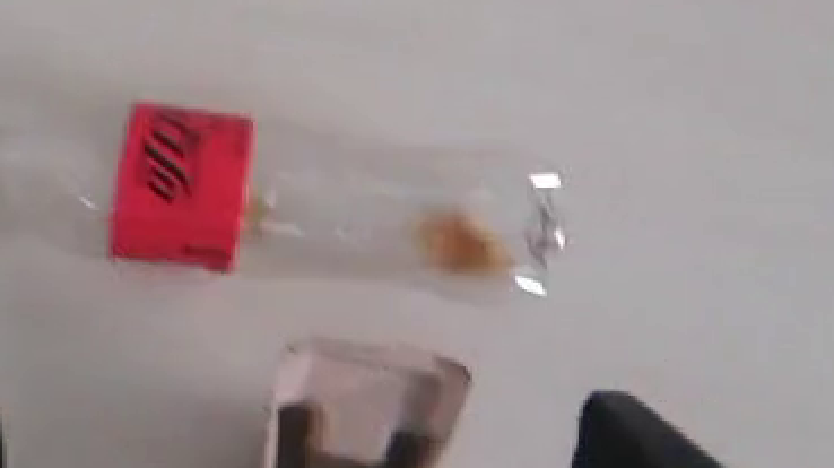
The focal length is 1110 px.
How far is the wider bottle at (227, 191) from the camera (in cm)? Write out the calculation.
Real size: about 5.6 cm
Endpoints: (217, 270), (238, 116)
Size in pixels = sqrt((238 - 217)^2 + (270 - 116)^2) = 155 px
Depth = focal length * real size / size in pixels = 1110 * 5.6 / 155 = 40.1 cm
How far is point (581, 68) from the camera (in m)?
0.482
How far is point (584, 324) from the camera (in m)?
0.449
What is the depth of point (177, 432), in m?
0.421
